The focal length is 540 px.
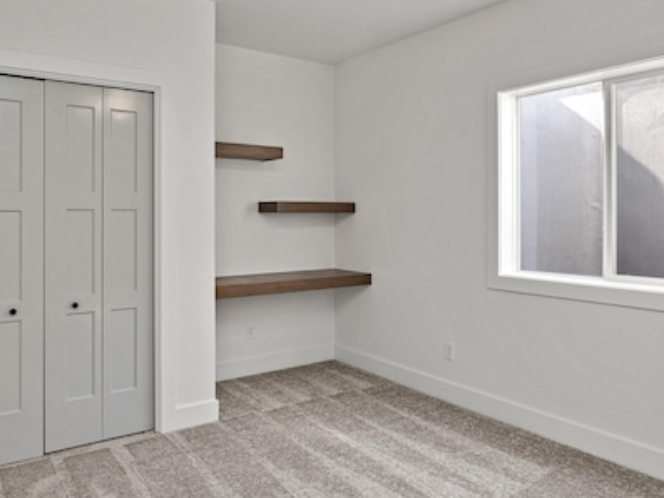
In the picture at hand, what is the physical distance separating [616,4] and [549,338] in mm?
1855

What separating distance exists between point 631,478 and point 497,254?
1.40 metres

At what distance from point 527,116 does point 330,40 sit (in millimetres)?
1600

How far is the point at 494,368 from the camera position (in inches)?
139

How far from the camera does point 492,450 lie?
303 centimetres

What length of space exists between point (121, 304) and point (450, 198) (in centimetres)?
228

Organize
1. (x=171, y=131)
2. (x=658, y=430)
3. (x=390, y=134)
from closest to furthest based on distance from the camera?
(x=658, y=430)
(x=171, y=131)
(x=390, y=134)

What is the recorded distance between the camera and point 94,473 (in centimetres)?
272

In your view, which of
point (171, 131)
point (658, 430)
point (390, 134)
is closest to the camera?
point (658, 430)

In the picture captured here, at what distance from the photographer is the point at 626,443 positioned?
2852 millimetres

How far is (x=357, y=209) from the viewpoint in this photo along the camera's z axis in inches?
184

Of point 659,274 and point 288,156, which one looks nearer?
point 659,274

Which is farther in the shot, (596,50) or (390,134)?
(390,134)

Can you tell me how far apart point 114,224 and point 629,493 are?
302 cm

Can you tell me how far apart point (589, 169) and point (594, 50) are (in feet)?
2.18

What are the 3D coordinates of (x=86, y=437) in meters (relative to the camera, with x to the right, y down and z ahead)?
(-1.41, 1.08, 3.07)

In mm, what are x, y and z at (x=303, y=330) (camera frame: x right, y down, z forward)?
(-254, 711, 4756)

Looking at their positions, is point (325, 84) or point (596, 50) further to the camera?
point (325, 84)

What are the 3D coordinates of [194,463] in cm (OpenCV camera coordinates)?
(-73, 113, 284)

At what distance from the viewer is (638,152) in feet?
9.63

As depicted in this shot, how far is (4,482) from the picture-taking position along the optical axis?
2.62m

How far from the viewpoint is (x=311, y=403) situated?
3771 mm

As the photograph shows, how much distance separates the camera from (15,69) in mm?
2761
